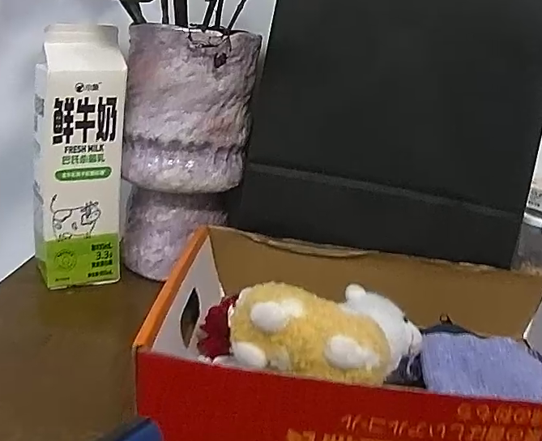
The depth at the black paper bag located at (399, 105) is 50.6 cm.
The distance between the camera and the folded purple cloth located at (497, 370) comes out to 39.4 cm.
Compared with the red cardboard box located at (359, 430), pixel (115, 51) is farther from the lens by 19.7 cm.
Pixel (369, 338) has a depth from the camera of 34.7 cm.
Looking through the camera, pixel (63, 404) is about 37.4 cm away.
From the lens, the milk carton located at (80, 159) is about 50.8 cm away.
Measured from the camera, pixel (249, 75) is 53.9 cm away.
